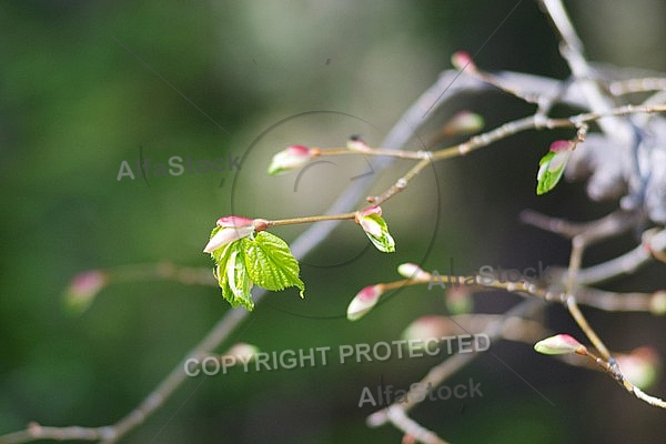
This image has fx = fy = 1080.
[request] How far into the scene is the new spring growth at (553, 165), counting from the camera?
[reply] Maybe 10.9 in.
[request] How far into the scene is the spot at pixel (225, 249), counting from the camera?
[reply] Maybe 10.5 in.
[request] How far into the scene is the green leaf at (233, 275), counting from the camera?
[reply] Maybe 10.3 in.
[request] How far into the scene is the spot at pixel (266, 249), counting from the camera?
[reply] Maybe 10.5 in.
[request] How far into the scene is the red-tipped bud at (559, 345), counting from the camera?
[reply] Maybe 11.0 in.
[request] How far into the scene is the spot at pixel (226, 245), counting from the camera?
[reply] Maybe 10.5 in.
